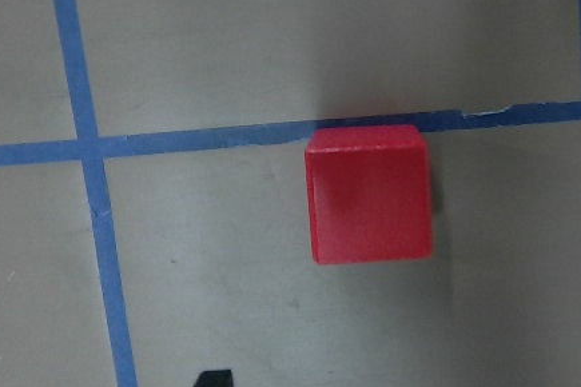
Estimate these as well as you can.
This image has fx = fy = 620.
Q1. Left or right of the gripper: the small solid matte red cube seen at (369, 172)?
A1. Left.

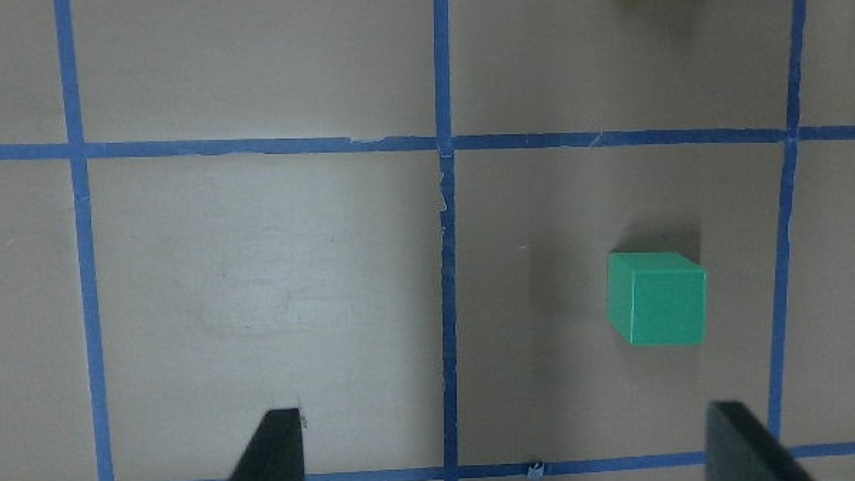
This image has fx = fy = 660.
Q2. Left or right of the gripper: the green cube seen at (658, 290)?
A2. Right.

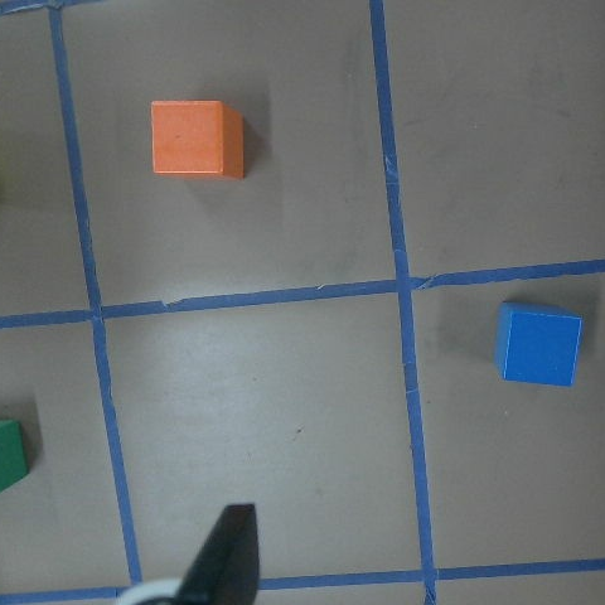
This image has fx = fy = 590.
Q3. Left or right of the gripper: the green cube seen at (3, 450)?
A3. Left.

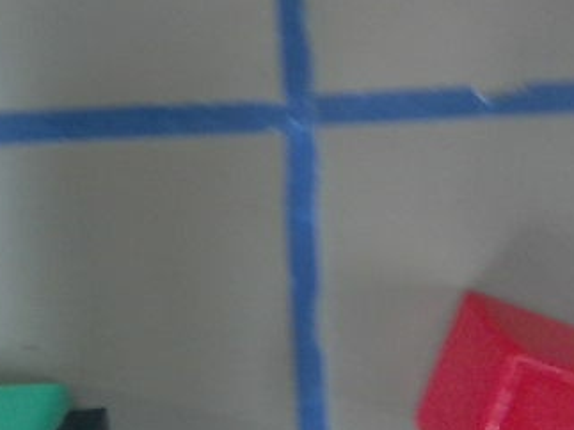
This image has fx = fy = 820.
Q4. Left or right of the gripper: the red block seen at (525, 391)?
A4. Right.

